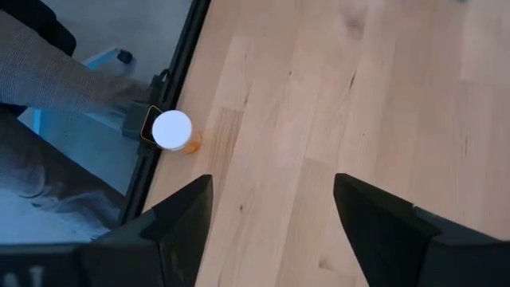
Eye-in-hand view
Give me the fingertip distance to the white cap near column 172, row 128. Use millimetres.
Distance is 213 millimetres.
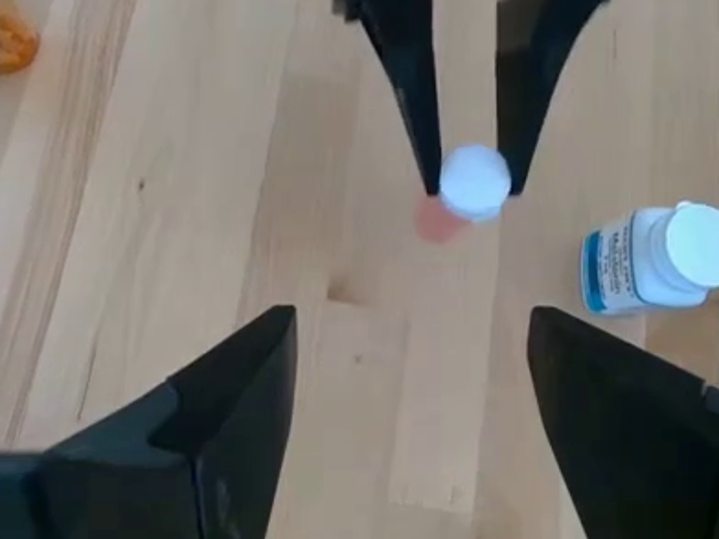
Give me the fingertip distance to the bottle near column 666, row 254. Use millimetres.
Distance is 209 millimetres.
